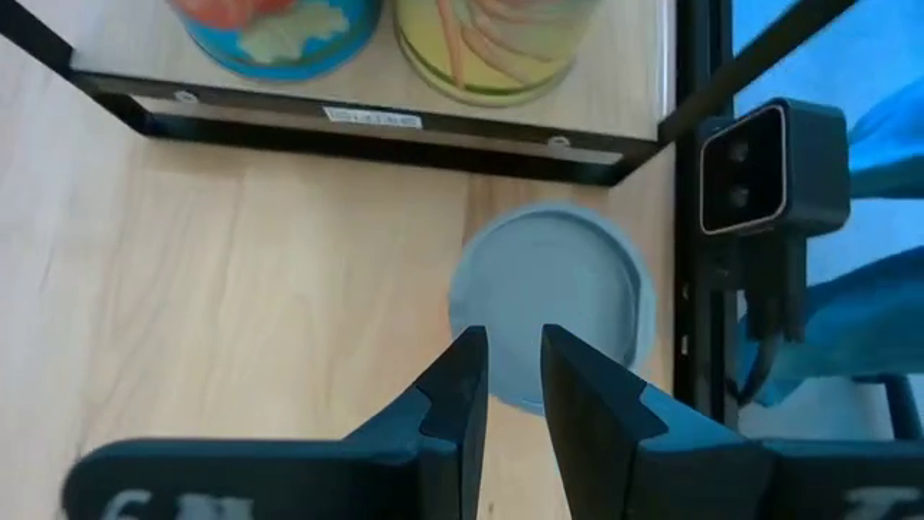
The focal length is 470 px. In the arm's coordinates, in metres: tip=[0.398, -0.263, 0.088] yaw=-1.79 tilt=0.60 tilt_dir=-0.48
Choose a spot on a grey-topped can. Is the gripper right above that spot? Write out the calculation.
Grey-topped can: pixel (552, 302)
Where the gripper would land: (455, 359)
Error right in the image ≈ 0.021 m
Error up in the image ≈ 0.015 m
Image right, in the arm's axes = (cos(yaw), sin(yaw)) = (cos(-1.79), sin(-1.79)) = (-0.217, -0.976)
Image up, in the arm's axes = (-sin(yaw), cos(yaw)) = (0.976, -0.217)
Move = error right * image right + error up * image up = 0.021 * (-0.217, -0.976) + 0.015 * (0.976, -0.217) = (0.010, -0.024) m
Goal = tip + move = (0.398, -0.263) + (0.010, -0.024) = (0.408, -0.287) m
Length of the move = sqrt(0.010^2 + (-0.024)^2) = 0.026 m
Lined up (within 0.02 m)? 0.026 >= 0.02, so no
